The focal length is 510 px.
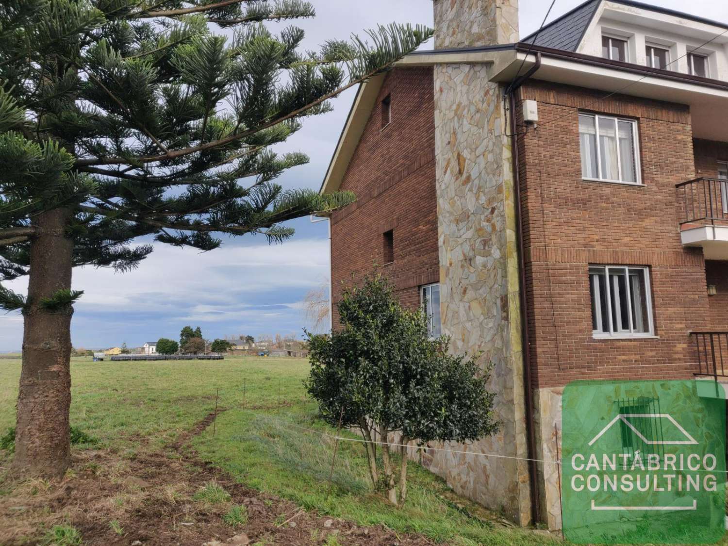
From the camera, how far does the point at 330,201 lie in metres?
9.40

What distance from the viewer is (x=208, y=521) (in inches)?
240

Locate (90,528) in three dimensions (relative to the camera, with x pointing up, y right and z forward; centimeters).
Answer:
(-279, -299, 562)

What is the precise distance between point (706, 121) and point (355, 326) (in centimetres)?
893

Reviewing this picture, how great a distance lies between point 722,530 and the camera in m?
8.56

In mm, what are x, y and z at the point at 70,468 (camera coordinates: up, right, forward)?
(-2903, -4362, 7641)

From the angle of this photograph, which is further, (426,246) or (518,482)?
(426,246)

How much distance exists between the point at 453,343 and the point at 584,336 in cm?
246

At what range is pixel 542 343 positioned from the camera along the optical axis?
8.28 m

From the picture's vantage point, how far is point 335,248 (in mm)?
16406

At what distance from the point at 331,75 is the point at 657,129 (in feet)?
21.4

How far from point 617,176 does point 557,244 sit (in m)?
2.10

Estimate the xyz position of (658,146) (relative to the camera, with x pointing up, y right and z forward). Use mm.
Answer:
(2384, 5571, 9727)

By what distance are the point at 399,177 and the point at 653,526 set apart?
854 centimetres

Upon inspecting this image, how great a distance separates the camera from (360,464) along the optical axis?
10445 mm

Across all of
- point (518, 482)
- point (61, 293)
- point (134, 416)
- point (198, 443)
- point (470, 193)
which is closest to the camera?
point (61, 293)

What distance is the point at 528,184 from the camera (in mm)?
8617

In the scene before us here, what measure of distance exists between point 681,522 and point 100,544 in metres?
8.75

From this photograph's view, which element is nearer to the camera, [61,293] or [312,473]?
[61,293]

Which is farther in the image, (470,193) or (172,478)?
(470,193)

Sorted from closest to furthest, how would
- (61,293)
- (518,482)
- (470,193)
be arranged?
(61,293) < (518,482) < (470,193)

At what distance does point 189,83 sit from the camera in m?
6.80

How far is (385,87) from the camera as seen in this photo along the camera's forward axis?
1333 centimetres
